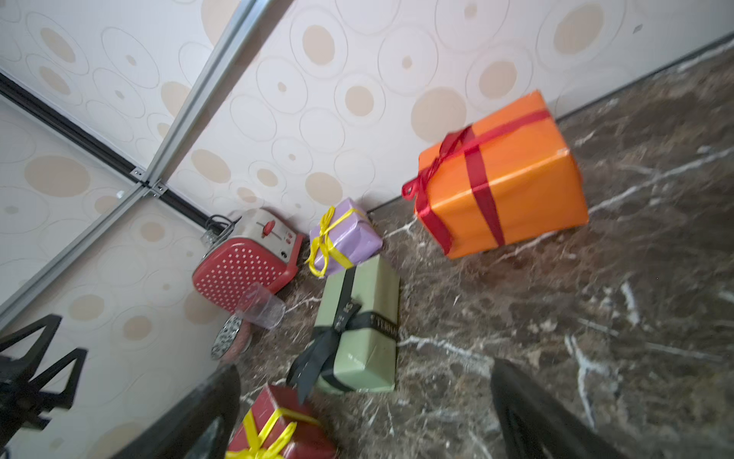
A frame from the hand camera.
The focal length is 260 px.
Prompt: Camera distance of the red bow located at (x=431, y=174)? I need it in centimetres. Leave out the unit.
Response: 36.7

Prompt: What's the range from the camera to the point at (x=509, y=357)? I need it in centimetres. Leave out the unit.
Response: 28.1

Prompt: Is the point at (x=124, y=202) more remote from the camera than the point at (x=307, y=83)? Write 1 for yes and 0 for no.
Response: 1

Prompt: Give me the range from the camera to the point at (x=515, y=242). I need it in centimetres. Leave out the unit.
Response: 35.2

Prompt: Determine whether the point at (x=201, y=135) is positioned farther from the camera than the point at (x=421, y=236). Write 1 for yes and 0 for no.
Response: 1

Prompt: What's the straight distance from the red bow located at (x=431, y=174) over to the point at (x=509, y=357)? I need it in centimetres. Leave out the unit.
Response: 22.9

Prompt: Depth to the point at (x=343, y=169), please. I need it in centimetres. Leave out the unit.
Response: 63.7

